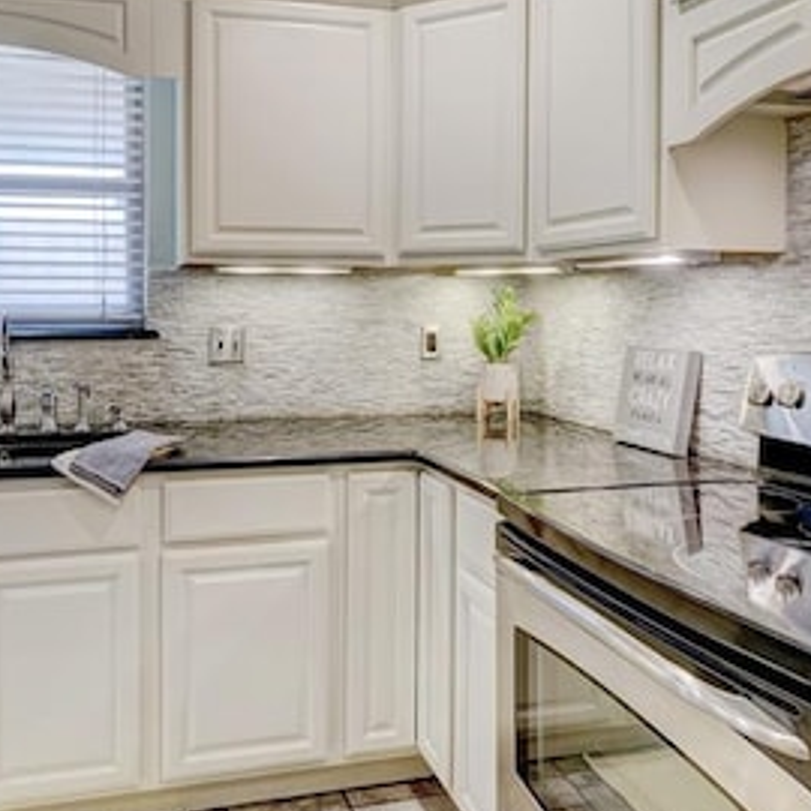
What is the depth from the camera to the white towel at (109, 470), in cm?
218.4
